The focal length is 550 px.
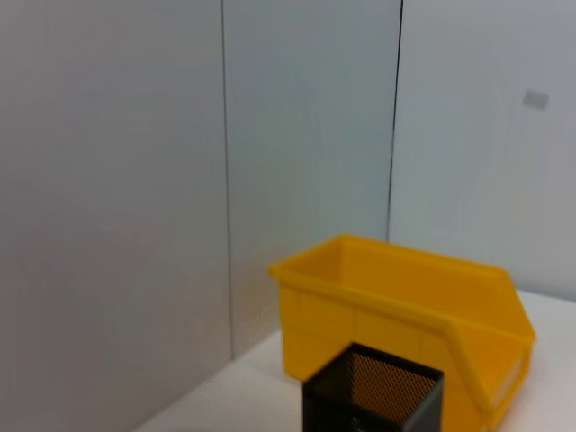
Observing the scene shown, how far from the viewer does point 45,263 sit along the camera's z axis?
398 millimetres

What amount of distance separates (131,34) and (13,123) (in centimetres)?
11.6

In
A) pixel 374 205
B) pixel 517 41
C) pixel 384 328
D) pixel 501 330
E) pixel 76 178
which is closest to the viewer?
pixel 76 178

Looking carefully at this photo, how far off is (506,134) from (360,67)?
0.231 m

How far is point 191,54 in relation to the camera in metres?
0.476

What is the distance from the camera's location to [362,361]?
1.352 feet

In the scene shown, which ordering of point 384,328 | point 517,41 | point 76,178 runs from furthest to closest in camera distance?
1. point 517,41
2. point 384,328
3. point 76,178

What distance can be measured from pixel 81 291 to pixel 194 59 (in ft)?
0.711

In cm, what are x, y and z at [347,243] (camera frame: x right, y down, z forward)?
(7.6, 2.8, 62.8)

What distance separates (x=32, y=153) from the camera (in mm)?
376

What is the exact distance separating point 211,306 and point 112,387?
0.126 meters

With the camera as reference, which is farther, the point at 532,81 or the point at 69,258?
the point at 532,81

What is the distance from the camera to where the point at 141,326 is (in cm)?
48.3

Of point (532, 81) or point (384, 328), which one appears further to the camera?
point (532, 81)

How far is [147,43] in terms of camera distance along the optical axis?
0.436m

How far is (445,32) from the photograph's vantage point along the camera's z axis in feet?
2.576

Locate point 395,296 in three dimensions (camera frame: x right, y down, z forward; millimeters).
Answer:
(125, 86, 603)

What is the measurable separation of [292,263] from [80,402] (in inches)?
8.99

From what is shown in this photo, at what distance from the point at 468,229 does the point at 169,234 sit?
51.6cm

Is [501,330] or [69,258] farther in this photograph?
[501,330]

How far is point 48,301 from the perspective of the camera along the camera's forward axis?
40.4 cm

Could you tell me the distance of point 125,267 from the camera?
1.498 ft

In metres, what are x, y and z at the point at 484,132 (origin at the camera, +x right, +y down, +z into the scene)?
(0.290, -0.123, 0.791)
